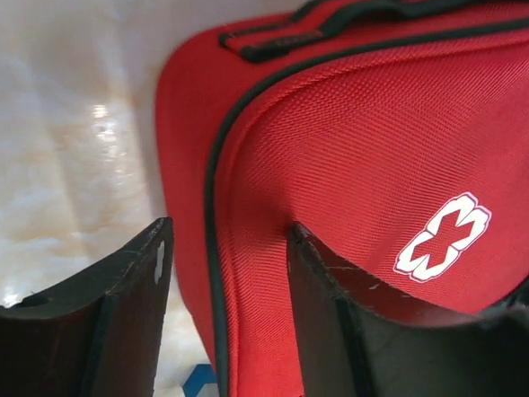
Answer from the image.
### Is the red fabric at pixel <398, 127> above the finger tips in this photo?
yes

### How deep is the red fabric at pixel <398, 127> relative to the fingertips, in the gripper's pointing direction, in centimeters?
2.6

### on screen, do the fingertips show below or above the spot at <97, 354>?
above

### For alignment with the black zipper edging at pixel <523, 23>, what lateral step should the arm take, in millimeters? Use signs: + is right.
114

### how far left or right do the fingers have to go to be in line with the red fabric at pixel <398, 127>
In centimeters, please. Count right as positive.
6.3

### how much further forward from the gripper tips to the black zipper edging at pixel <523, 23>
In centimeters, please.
6.1

